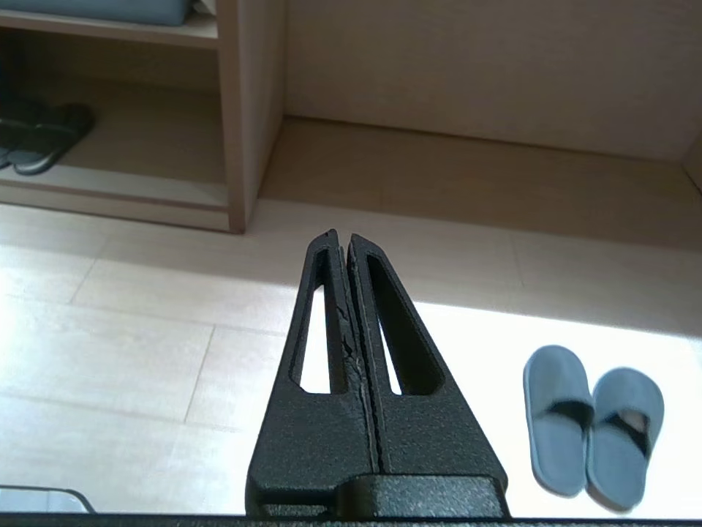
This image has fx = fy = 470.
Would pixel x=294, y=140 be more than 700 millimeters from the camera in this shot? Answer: yes
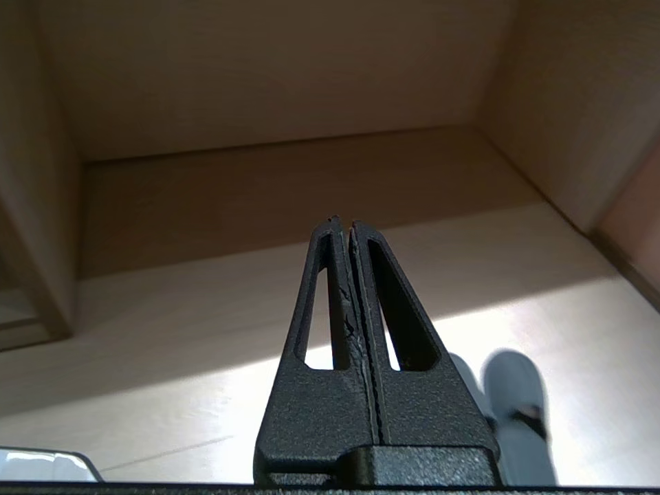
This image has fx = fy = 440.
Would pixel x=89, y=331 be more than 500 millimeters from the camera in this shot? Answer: yes
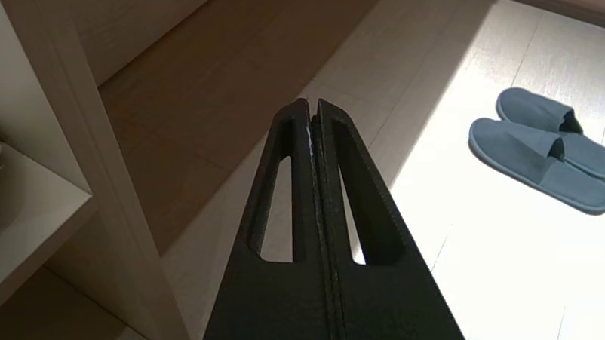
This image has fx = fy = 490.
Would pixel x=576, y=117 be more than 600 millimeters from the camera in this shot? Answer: yes
